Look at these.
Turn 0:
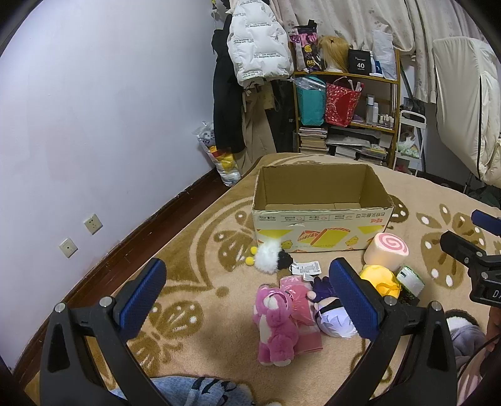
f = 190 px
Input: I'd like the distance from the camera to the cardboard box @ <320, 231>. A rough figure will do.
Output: 0.31 m
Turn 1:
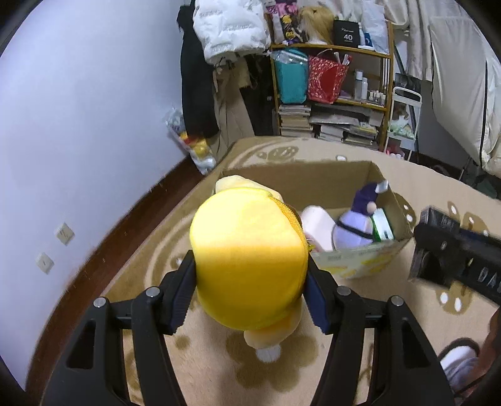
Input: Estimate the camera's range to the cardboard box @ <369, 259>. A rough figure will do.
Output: 0.19 m
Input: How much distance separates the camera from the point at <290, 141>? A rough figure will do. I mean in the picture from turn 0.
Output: 1.31 m
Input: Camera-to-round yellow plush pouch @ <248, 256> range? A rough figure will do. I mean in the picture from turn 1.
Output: 0.09 m
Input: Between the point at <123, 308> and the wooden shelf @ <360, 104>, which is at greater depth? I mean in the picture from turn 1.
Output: The wooden shelf @ <360, 104>
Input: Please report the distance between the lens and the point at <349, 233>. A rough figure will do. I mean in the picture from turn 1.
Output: 0.21 m
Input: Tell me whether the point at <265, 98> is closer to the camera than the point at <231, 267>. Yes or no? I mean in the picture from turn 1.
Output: No
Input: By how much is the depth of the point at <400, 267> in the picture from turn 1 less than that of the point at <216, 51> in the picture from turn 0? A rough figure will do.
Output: 0.65 m
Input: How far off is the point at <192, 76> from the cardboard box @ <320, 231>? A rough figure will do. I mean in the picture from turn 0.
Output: 1.28 m
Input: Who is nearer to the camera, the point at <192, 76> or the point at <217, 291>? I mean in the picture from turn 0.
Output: The point at <217, 291>
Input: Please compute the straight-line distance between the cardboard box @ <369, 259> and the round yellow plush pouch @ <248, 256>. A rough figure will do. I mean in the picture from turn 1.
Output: 0.18 m
